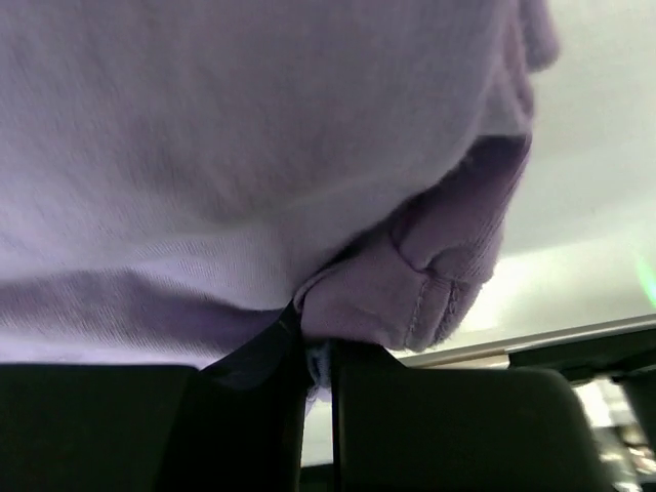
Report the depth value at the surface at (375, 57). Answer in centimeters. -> 7.6 centimeters
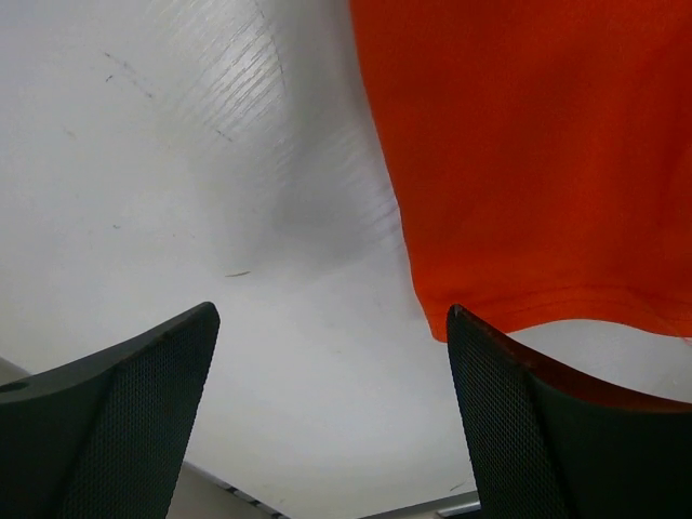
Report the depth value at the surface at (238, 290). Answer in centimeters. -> 20.6 centimeters
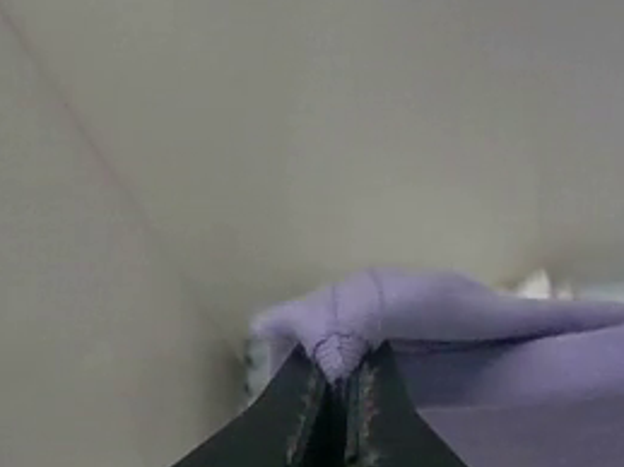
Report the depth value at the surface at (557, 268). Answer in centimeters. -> 78.5 centimeters
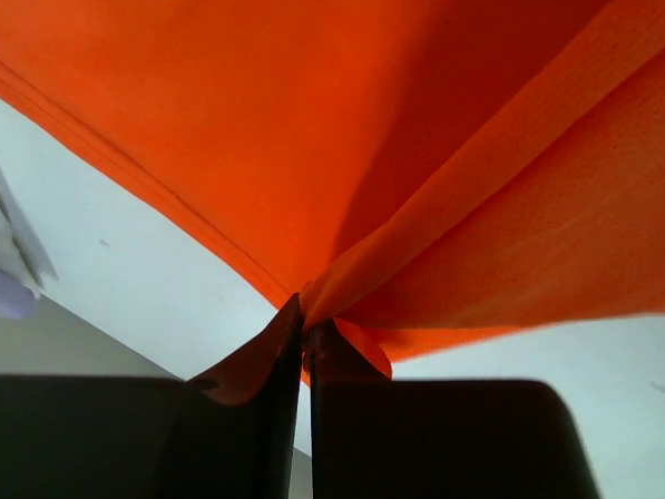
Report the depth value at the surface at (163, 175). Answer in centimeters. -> 19.0 centimeters
